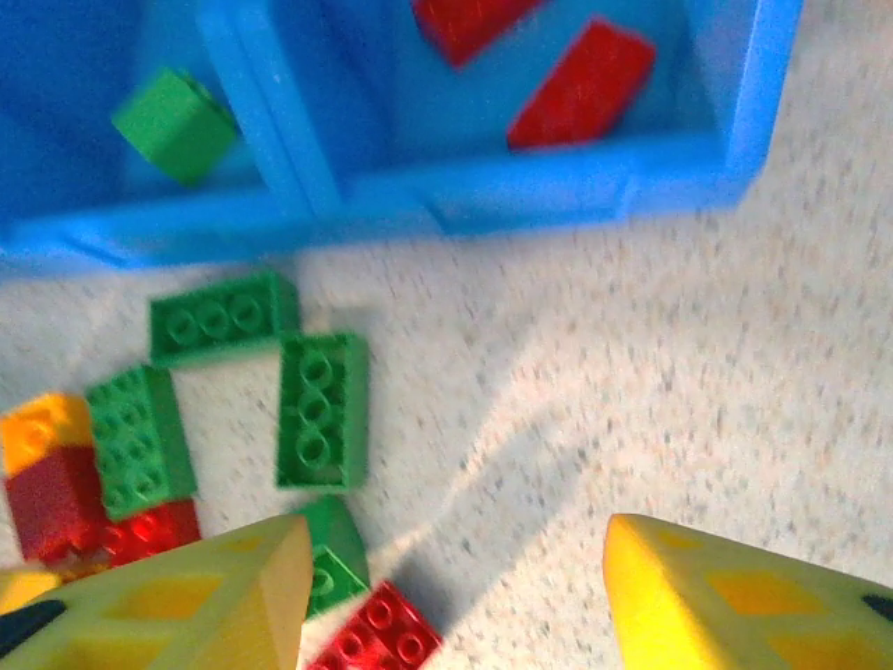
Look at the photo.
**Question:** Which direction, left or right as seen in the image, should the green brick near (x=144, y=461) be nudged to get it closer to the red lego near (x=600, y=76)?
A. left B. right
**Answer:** B. right

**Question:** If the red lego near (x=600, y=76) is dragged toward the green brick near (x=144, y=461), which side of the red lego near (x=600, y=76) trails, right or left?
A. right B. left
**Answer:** A. right

